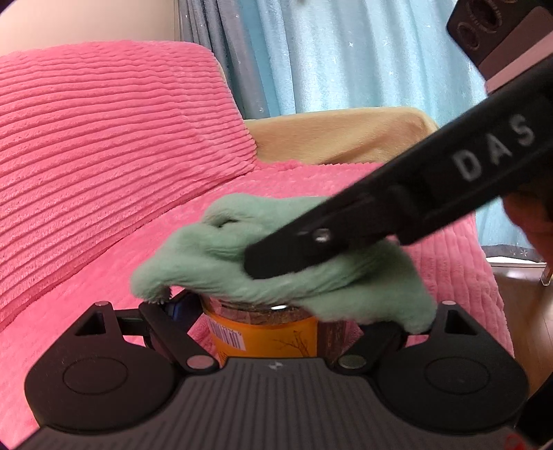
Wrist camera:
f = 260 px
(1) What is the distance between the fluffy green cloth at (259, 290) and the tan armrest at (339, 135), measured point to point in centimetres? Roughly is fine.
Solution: 61 centimetres
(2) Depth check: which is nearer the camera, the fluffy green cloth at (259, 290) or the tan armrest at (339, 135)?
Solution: The fluffy green cloth
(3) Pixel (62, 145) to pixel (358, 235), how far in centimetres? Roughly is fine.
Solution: 42 centimetres
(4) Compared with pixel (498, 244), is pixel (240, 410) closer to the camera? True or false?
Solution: True
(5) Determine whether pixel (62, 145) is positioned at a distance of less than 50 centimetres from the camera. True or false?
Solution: True
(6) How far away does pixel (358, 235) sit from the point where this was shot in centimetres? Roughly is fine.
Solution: 7 centimetres
